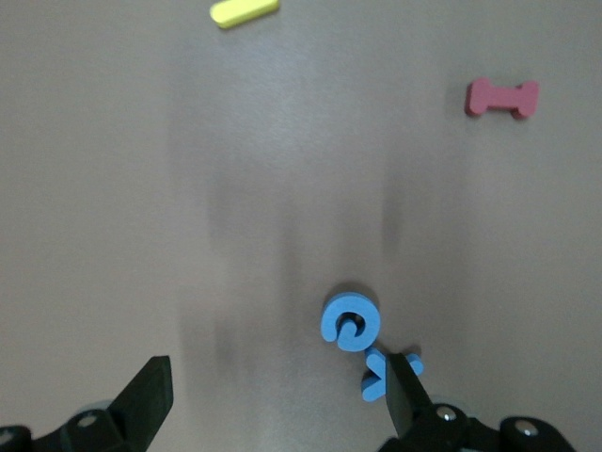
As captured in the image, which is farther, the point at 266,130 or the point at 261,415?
the point at 261,415

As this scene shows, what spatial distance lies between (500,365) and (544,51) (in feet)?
0.55

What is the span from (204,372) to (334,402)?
0.257 feet

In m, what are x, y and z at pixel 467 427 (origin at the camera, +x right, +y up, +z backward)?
(0.045, -0.055, -0.099)

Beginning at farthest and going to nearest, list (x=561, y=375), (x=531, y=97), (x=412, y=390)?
(x=561, y=375), (x=531, y=97), (x=412, y=390)

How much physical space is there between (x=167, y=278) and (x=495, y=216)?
0.599 feet

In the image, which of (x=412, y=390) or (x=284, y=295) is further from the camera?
(x=284, y=295)

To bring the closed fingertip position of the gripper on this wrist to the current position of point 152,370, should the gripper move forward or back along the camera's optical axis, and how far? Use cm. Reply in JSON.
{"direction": "back", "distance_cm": 3.0}

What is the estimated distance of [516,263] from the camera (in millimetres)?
196

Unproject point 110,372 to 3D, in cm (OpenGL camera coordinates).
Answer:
(-11.5, -8.7, -21.6)

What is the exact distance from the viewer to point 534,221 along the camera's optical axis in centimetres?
19.2

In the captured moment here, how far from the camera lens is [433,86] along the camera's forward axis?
184 millimetres

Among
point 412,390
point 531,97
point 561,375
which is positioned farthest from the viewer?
point 561,375

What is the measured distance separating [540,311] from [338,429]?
0.13 metres

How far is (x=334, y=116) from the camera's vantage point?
18.9 cm

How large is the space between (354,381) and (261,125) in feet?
0.50

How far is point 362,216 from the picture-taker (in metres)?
0.20

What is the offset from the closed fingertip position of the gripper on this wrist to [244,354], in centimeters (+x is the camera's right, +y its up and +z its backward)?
(-2.3, -1.4, -4.7)

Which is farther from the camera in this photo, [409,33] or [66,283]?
[66,283]

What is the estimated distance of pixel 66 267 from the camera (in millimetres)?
208

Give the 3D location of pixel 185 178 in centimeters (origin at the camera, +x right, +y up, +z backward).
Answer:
(-6.3, 2.7, -19.7)

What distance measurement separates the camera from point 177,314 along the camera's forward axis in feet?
0.69

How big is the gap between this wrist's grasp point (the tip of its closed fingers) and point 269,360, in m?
0.05

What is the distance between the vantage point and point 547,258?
0.20 metres

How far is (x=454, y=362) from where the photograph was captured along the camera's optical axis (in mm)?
206

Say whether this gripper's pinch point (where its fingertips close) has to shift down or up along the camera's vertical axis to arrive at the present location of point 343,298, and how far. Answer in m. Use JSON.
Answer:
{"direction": "up", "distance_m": 0.022}

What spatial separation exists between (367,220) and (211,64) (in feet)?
0.38
